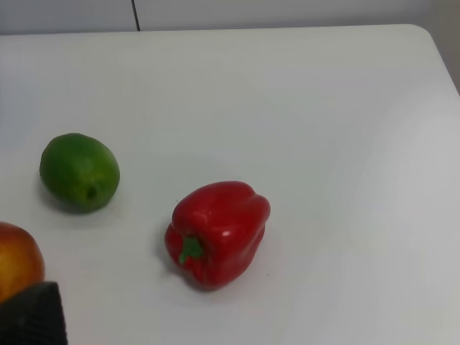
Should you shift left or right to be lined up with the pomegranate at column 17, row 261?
left
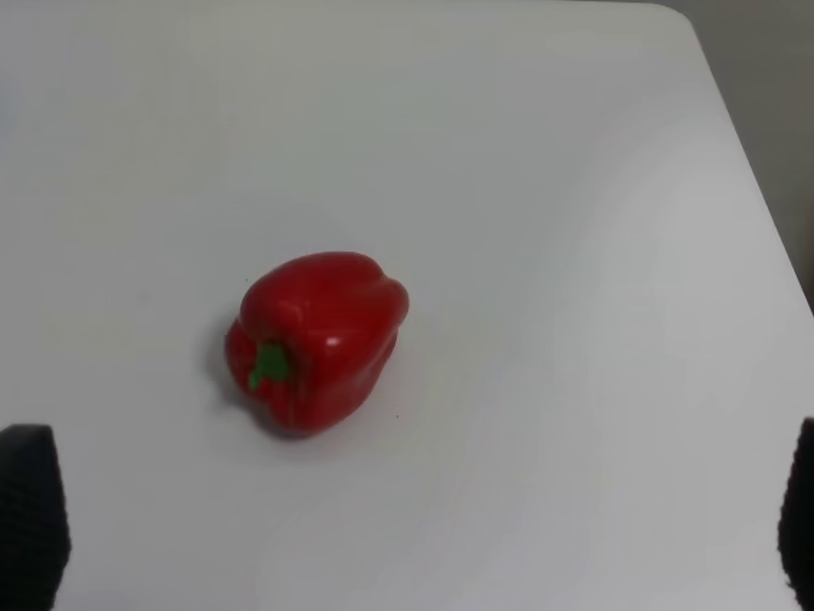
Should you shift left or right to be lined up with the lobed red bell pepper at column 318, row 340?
left
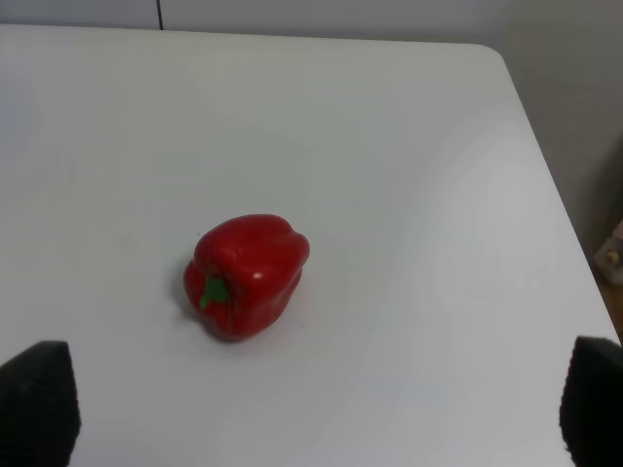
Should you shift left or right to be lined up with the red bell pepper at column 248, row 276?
left
